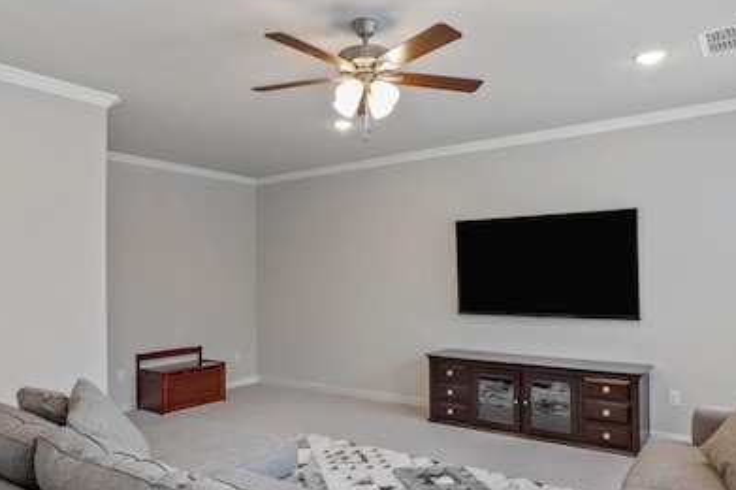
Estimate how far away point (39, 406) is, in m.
2.50
